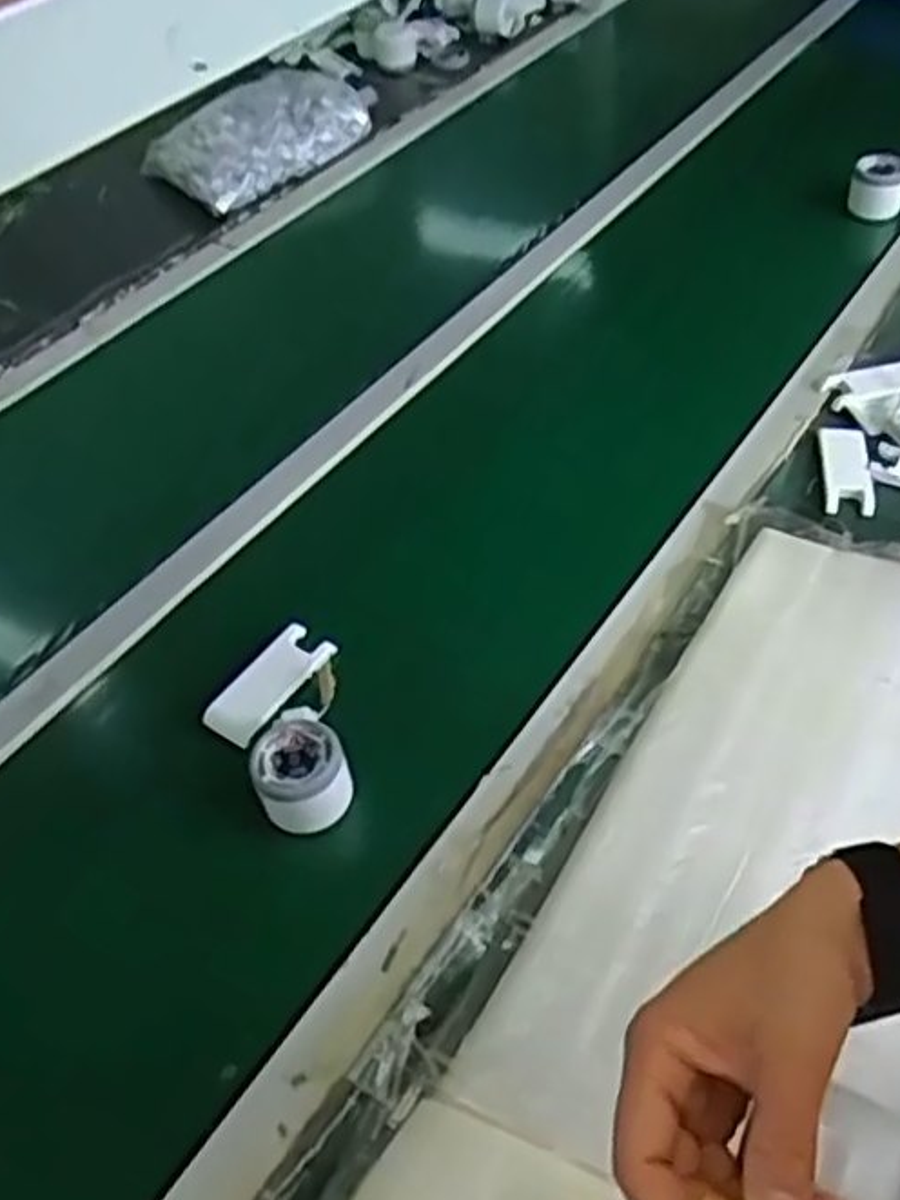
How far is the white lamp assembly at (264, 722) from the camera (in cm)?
73.8
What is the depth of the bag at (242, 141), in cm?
134.8
